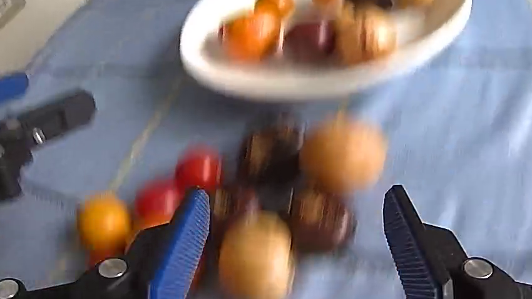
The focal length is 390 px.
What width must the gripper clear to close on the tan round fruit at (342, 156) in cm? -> 4.3cm
